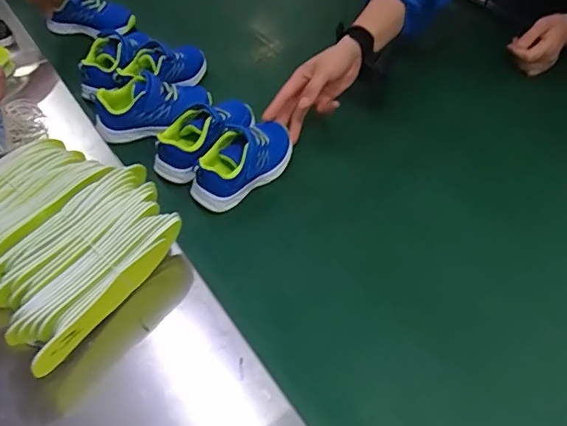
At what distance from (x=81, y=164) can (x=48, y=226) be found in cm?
10.2

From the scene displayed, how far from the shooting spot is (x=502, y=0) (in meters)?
0.93

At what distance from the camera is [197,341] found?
48.7cm

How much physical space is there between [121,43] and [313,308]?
1.667 ft

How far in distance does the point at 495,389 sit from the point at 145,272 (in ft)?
1.28

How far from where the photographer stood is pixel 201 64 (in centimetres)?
82.5

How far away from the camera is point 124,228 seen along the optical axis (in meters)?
0.48

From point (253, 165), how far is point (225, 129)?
5.9 cm

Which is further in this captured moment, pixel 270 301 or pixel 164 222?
pixel 270 301

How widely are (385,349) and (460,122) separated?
412 millimetres

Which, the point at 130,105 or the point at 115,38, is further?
the point at 115,38

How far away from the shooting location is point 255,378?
1.551 feet

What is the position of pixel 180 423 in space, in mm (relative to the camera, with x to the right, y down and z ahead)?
(-92, 187, 444)

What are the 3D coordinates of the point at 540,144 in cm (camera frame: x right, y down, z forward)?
(40.9, -10.9, 82.2)

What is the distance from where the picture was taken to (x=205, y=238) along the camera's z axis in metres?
0.63

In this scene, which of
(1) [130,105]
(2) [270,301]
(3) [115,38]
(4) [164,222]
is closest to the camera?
(4) [164,222]

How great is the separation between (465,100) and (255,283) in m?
0.49

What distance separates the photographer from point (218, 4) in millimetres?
1550

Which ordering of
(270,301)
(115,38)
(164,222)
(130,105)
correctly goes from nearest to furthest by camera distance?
(164,222)
(270,301)
(130,105)
(115,38)

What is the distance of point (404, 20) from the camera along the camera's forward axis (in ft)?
2.62

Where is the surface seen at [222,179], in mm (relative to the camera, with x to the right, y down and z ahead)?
(-74, -41, 610)

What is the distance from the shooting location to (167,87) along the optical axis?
72.5 cm

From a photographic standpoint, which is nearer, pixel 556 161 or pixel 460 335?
pixel 460 335
